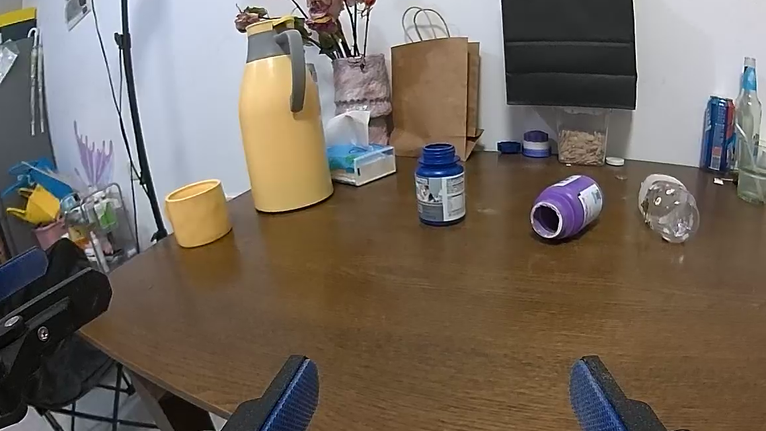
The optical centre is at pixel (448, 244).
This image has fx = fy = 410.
Query: Hey, could you tell me where the yellow mug sits relative to the gripper camera? Give me x, y, z in mm, with the axes defined as x right, y down, z forward.
Result: (-347, -51, 499)
